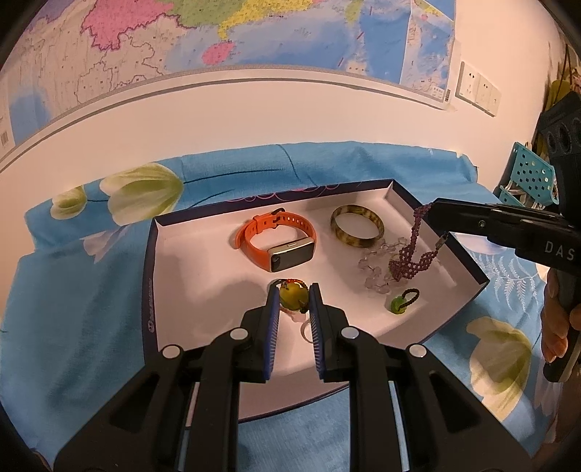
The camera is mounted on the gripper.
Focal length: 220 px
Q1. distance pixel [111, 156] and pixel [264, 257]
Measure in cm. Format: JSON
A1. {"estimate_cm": 25.5}

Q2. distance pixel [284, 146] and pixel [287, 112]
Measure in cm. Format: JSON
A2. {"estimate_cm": 4.9}

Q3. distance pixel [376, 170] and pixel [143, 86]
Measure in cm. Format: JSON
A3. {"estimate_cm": 36.4}

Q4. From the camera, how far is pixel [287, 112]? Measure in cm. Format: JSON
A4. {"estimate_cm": 26.8}

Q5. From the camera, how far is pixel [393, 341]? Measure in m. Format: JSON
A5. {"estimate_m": 0.152}

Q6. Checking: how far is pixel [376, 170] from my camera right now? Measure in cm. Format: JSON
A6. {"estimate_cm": 34.5}

